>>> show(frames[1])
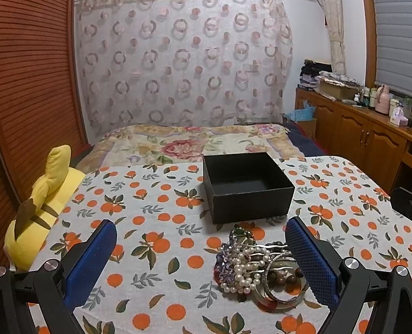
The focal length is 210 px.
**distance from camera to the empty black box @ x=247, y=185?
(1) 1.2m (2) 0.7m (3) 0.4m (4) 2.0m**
3

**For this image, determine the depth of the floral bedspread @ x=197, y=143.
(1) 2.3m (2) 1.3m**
2

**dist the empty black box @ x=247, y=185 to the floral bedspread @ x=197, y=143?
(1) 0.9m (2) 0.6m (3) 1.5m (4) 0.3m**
1

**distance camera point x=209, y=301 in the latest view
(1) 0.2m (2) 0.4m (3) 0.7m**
1

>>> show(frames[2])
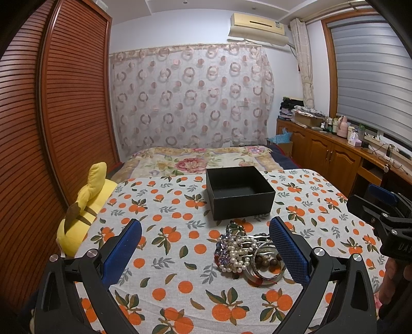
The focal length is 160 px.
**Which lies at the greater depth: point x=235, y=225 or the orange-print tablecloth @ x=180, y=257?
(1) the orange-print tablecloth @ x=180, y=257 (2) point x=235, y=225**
2

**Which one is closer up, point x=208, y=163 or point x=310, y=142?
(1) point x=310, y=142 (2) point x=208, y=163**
2

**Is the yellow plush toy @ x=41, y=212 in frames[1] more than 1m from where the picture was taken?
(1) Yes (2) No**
2

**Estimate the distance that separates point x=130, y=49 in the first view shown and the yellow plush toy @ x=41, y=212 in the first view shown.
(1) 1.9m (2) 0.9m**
1

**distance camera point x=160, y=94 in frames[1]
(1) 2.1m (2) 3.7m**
1

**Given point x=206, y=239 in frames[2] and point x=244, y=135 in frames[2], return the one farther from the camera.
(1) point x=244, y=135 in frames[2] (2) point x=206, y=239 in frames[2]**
1

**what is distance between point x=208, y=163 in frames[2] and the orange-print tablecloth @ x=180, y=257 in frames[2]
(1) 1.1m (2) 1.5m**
1

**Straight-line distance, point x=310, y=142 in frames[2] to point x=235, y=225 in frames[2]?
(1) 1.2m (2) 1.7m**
2

